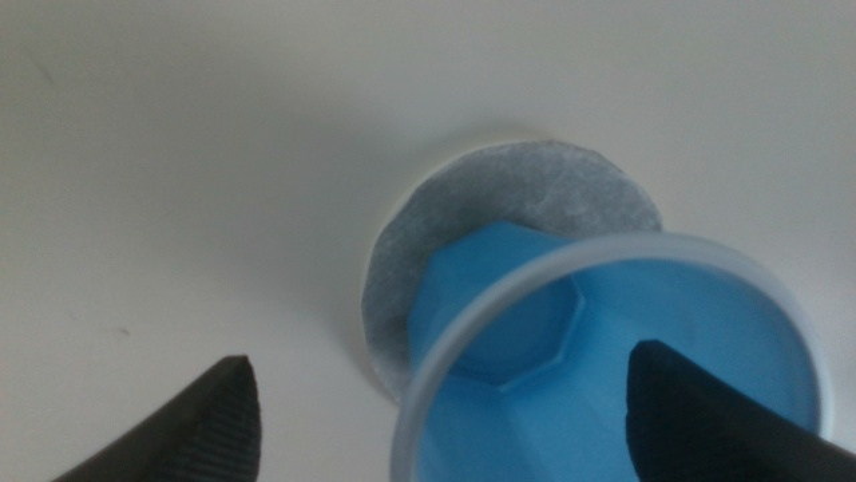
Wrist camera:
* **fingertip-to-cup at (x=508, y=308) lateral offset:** right: 1.9 cm
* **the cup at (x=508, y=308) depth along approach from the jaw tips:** 4.9 cm
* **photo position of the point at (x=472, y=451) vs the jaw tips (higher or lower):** lower
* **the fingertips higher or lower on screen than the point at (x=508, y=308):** lower
